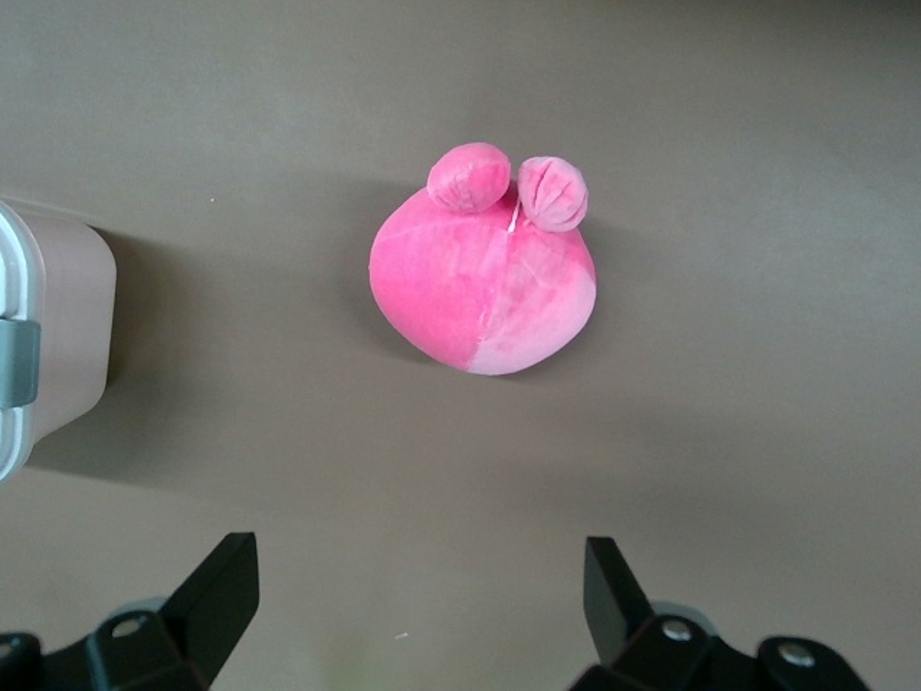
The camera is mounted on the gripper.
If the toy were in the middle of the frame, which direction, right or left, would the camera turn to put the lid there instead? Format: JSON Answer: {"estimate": "left"}
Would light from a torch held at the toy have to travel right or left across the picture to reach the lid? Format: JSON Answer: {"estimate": "left"}
